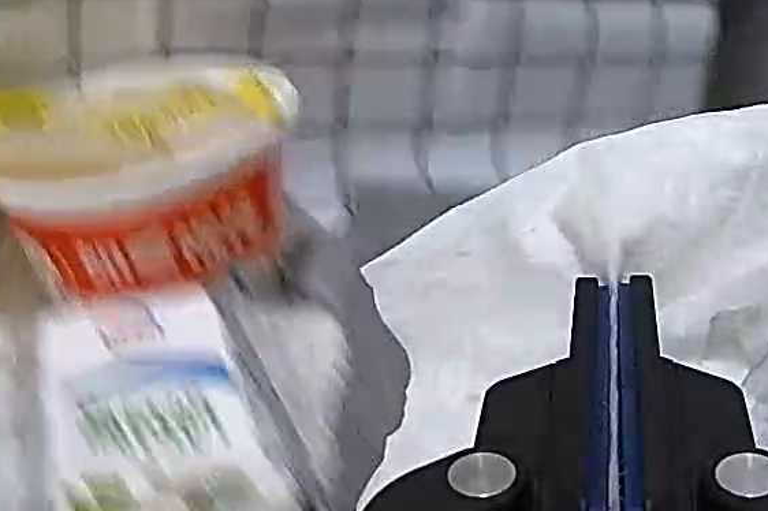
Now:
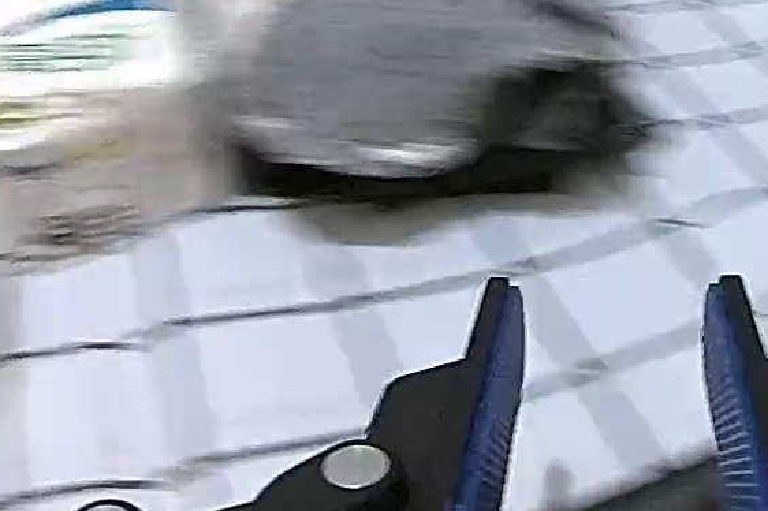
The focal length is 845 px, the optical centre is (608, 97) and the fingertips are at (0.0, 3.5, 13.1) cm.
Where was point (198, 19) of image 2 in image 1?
[270, 399]
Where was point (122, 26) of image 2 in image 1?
[197, 400]
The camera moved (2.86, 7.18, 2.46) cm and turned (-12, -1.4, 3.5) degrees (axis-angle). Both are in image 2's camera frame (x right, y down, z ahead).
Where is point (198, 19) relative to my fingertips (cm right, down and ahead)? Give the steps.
In image 1: (270, 399)
Lens distortion: too large to triangulate
Estimated depth ~ 22.5 cm
Right of the camera ~ -12.0 cm
Down from the camera ~ -2.3 cm
Offset = (right, down, depth) - fingertips = (-12.0, -2.3, 22.5) - (0.0, 3.5, 13.1) = (-12.0, -5.8, 9.4) cm
If I closed now, would that point be between the fingertips? no
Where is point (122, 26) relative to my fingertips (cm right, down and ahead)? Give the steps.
In image 1: (197, 400)
Lens distortion: too large to triangulate
Estimated depth ~ 22.2 cm
Right of the camera ~ -14.6 cm
Down from the camera ~ -2.1 cm
Offset = (right, down, depth) - fingertips = (-14.6, -2.1, 22.2) - (0.0, 3.5, 13.1) = (-14.6, -5.6, 9.1) cm
If I closed now, would that point be between the fingertips? no
